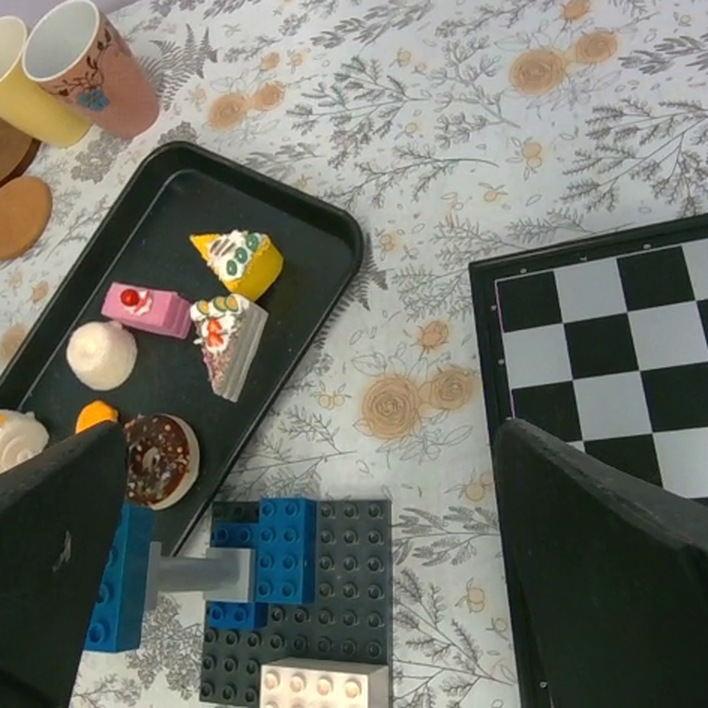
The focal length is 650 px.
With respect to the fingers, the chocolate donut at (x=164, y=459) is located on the left.
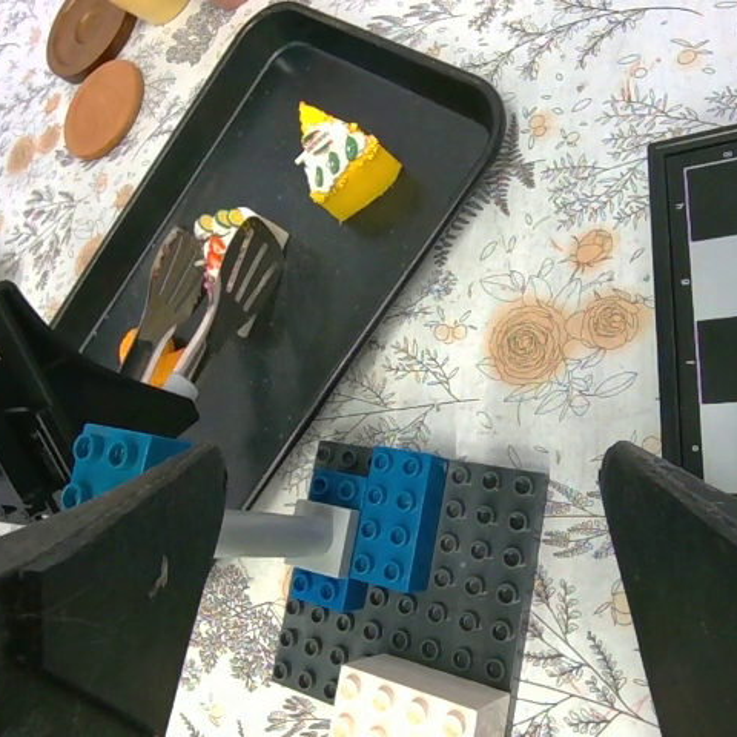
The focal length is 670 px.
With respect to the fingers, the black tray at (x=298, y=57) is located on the left.
